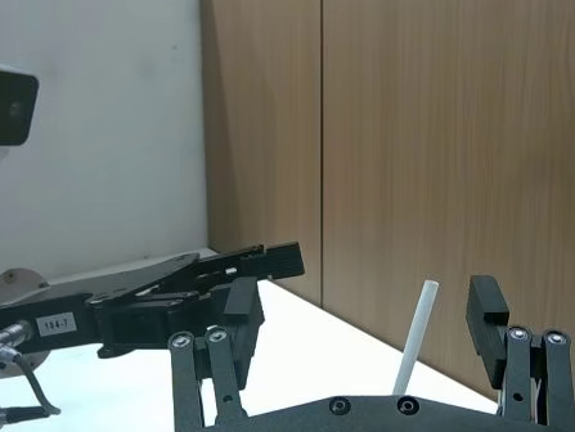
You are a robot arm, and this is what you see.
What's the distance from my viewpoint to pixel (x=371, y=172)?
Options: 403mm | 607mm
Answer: 607mm
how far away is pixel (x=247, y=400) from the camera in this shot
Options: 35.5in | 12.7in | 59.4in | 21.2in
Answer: 21.2in
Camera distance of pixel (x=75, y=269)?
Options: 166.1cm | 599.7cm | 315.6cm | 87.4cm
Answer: 87.4cm
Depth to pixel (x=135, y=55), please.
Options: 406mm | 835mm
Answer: 835mm
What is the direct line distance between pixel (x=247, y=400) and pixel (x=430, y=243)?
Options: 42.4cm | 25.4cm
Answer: 25.4cm
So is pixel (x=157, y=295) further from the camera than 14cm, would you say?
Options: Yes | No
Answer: Yes
